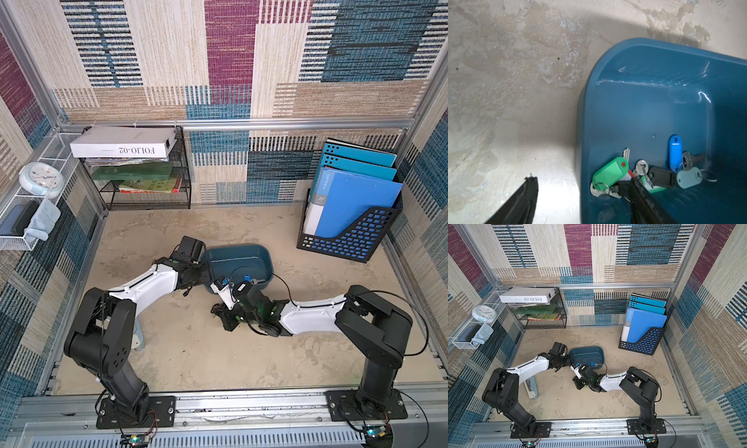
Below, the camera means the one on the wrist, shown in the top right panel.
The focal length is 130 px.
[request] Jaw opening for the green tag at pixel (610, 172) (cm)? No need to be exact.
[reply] 2 centimetres
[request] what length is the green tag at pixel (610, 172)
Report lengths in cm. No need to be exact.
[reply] 5 centimetres
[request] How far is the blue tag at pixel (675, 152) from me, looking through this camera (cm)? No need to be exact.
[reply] 18 centimetres
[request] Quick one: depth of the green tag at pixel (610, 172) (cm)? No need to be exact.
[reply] 15 centimetres
